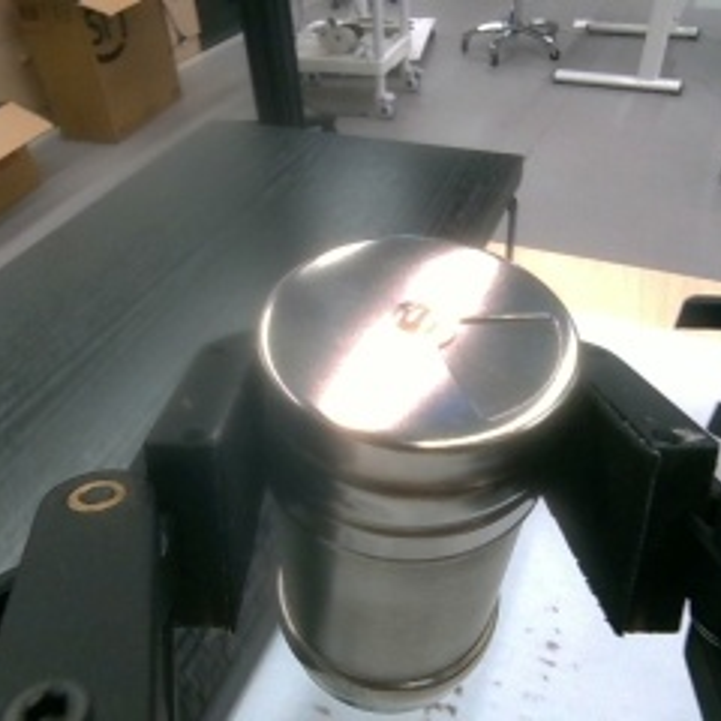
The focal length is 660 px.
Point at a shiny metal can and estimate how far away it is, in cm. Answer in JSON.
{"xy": [419, 343], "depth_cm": 8.1}
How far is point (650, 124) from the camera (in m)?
2.356
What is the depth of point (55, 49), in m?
2.407
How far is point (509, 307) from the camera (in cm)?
8.7
